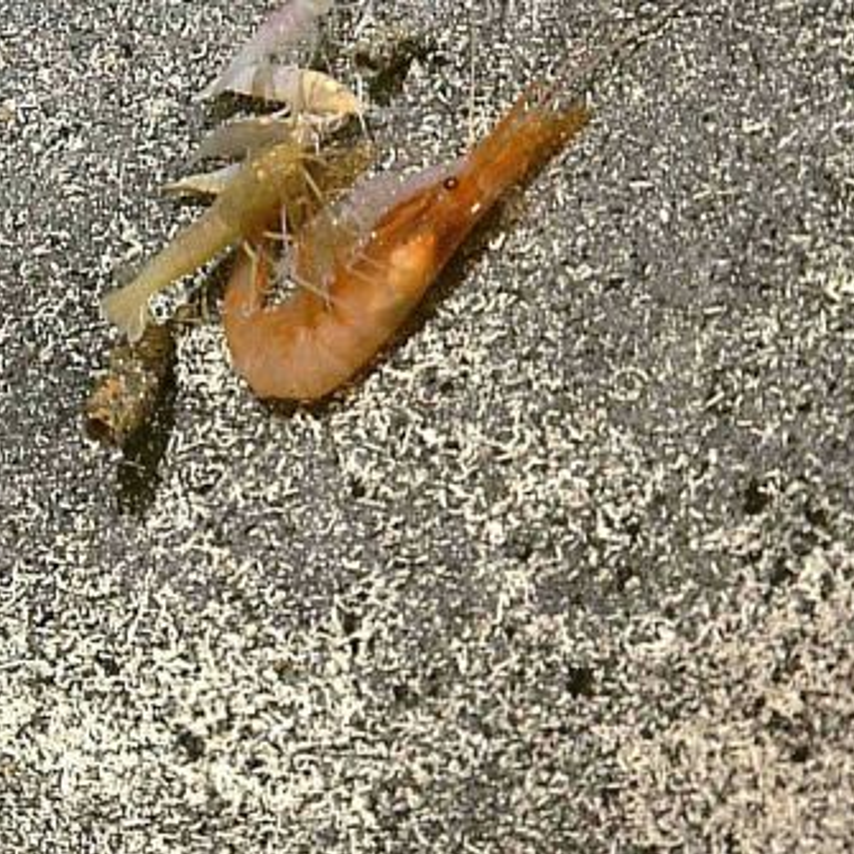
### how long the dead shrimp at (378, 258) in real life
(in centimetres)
I'd guess 6.8 centimetres.

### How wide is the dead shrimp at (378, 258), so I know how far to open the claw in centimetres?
Somewhere near 2.0 centimetres.

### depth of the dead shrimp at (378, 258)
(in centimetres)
It's roughly 41.6 centimetres from the lens.

